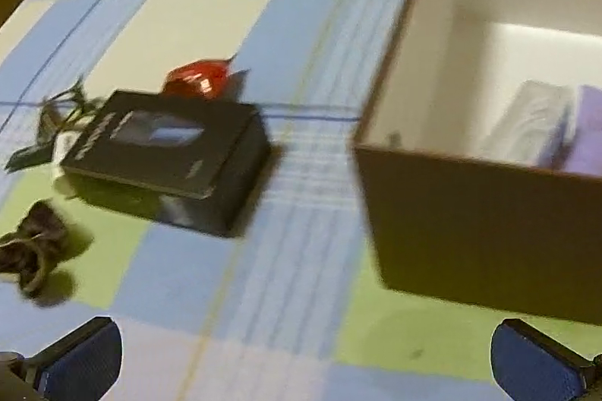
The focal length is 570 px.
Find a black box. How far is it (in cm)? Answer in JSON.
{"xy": [168, 159], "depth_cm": 34.5}
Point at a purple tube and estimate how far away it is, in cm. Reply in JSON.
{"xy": [601, 131], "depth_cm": 31.3}
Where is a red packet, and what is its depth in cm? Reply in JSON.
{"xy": [199, 77], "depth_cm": 41.7}
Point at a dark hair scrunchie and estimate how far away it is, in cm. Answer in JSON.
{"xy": [33, 251], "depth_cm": 32.7}
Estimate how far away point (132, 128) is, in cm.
37.3
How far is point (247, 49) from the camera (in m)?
0.468
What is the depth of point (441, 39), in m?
0.374
